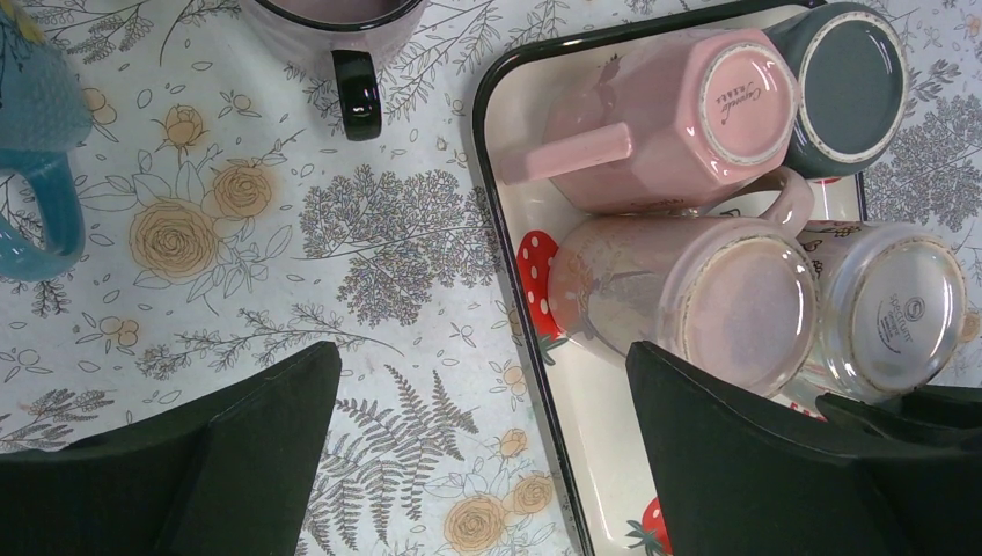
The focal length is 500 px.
From the jaws, how far left or right is the mauve mug located at column 669, row 126?
[1] right by 7.2 cm [2] left by 7.2 cm
=> [1] right by 7.2 cm
Project the fingertip-to-mauve mug located at column 669, row 126 vector onto the approach axis: how long is it?
[1] 25.7 cm [2] 15.3 cm [3] 9.1 cm [4] 43.1 cm
=> [3] 9.1 cm
Left or right of the gripper: the handle located at column 352, row 60?
[1] right [2] left
=> [2] left
